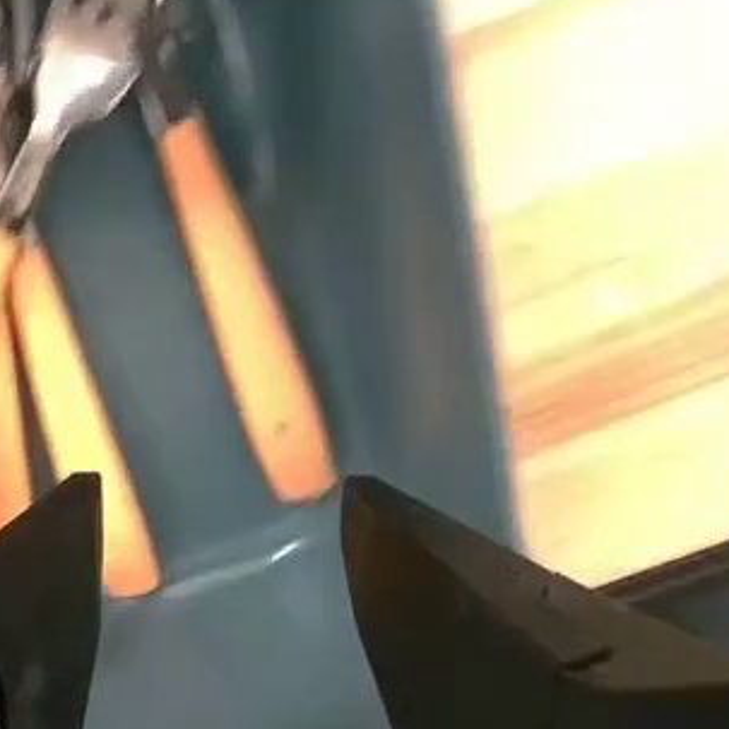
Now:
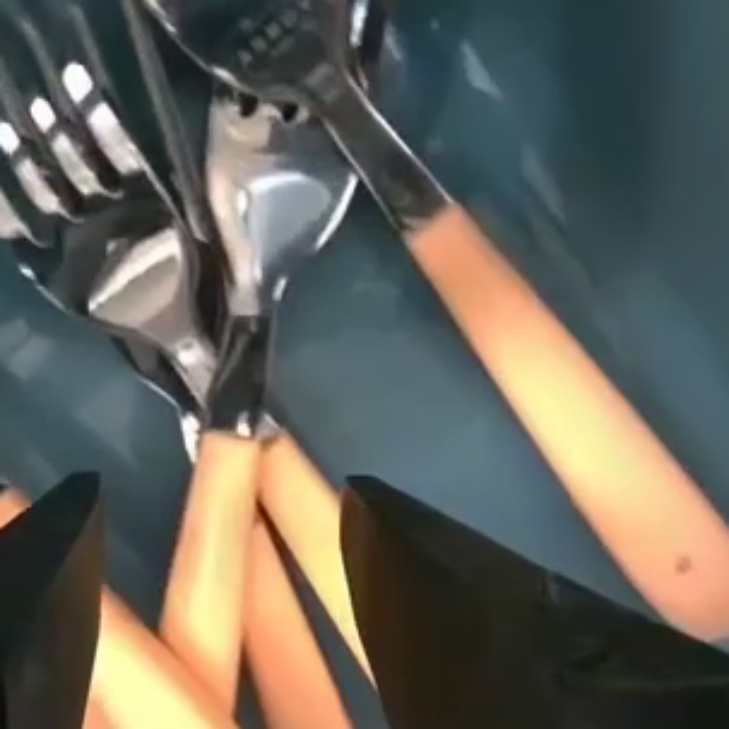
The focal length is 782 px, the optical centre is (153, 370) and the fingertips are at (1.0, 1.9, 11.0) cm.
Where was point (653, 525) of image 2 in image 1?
[271, 393]
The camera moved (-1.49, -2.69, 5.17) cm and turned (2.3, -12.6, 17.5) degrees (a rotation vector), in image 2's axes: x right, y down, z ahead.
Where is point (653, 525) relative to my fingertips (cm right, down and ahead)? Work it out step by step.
Match in image 1: (271, 393)
Lens distortion: small
With the camera's turn undone = (271, 393) rotated by (-2.3, 12.6, -17.5) degrees = (460, 360)
Shift in x = 460 - 653 = -193 px
Pixels from centre = 460 - 153 = 307 px
Depth = (focal length * move right - pixels from centre * move ahead) / shift = (782 * (-1.49) - 307 * 5.17) / (-193) = (-1165.18 - 1587.19) / (-193) = -2752.37 / (-193) = 14.3 cm
Right of the camera: about 9.3 cm
Down from the camera: about 2.9 cm
From the fingertips = (right, down, depth) - fingertips = (9.3, 2.9, 14.3) - (1.0, 1.9, 11.0) = (8.3, 1.0, 3.3) cm
If I closed now, would that point be between the fingertips? no
